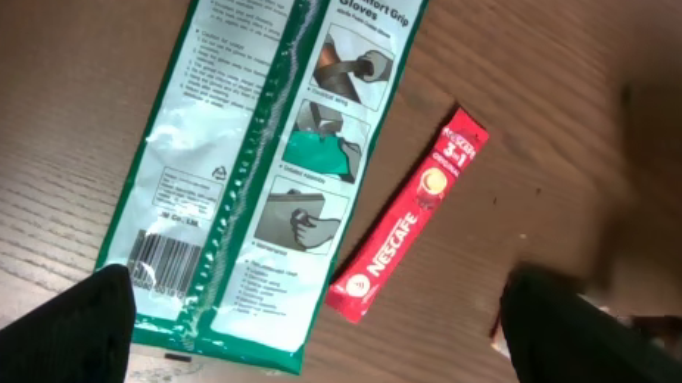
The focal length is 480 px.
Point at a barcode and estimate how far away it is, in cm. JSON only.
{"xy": [161, 261], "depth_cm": 26.8}
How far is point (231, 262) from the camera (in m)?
0.276
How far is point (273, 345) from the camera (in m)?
0.289
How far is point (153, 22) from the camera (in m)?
0.272
